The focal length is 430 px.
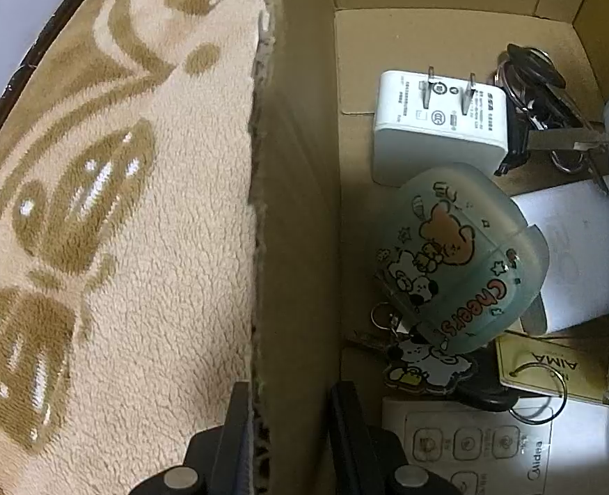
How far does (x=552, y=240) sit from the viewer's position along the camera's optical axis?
13.3 centimetres

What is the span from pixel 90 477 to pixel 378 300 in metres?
0.160

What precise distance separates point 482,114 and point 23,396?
0.841 ft

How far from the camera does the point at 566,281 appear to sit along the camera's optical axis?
129 mm

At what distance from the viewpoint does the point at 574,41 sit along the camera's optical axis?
178 millimetres

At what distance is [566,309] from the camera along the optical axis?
127 mm

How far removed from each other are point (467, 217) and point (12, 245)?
255 millimetres

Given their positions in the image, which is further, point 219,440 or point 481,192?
point 481,192

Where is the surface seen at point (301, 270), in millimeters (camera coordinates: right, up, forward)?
(-1, -5, 91)

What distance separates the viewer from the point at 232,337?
174 millimetres

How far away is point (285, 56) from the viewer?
79mm

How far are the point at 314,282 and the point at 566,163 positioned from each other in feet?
0.431

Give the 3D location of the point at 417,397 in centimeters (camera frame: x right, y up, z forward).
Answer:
(4.0, -5.2, 14.0)

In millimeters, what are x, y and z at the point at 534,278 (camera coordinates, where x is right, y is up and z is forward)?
(68, -8, 114)

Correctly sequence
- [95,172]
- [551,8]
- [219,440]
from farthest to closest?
[95,172]
[551,8]
[219,440]

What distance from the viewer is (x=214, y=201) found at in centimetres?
19.6

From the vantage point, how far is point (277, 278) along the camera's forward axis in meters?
0.072

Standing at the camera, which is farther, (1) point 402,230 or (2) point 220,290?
(2) point 220,290

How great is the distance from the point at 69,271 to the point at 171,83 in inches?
4.75

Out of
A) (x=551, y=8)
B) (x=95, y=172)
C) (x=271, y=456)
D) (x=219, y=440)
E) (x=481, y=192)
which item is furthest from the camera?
(x=95, y=172)

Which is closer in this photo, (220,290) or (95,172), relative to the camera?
(220,290)

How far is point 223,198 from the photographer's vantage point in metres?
0.195

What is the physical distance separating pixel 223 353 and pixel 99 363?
0.223 feet
